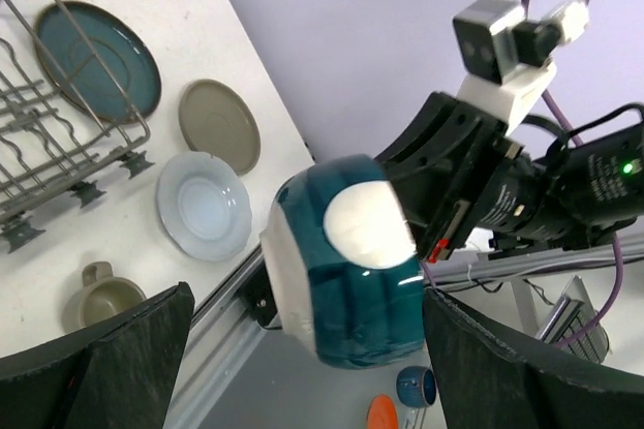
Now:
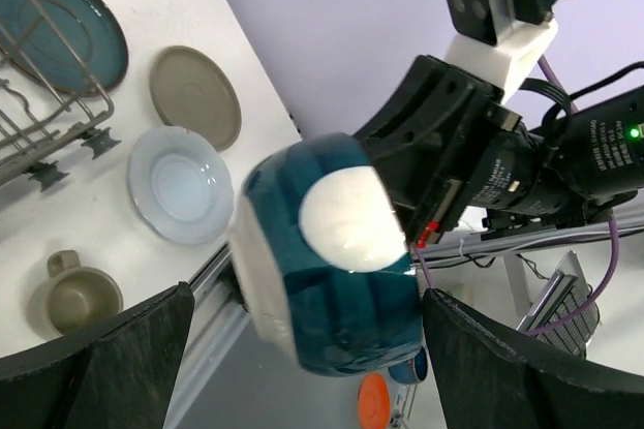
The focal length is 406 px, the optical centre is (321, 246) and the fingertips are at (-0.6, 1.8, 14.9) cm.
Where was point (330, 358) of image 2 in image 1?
[346, 350]
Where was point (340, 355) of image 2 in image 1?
[355, 348]
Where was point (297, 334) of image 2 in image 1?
[318, 327]
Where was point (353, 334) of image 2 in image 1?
[366, 329]
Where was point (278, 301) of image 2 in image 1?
[303, 297]
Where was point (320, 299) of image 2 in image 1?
[339, 292]
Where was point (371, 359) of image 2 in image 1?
[382, 353]
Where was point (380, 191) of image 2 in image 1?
[394, 202]
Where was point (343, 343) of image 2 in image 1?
[358, 337]
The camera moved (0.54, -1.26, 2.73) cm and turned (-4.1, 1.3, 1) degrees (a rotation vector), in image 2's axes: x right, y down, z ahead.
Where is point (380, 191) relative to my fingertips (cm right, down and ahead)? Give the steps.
In image 1: (394, 202)
Lens distortion: small
Corrected for the turn = (394, 202) rotated by (4.1, -1.3, -1) degrees = (384, 171)
Disparity in y = 171 - 191 = -20 px
Pixels from centre = 171 - 246 = -75 px
Depth = (focal length × move down - pixels from centre × move ahead) / disparity = (406 × (-1.26) - (-75) × 2.73) / (-20) = (-511.56 - (-204.75)) / (-20) = -306.81 / (-20) = 15.3 cm
Right of the camera = (x - centre x) × depth / focal length = (380 - 321) × 15.3 / 406 = 2.2 cm
Down from the camera = (y - centre y) × depth / focal length = (191 - 246) × 15.3 / 406 = -2.1 cm
From the fingertips = (right, down, depth) - fingertips = (2.2, -2.1, 15.3) - (-0.6, 1.8, 14.9) = (2.8, -3.9, 0.4) cm
Between the fingers? no
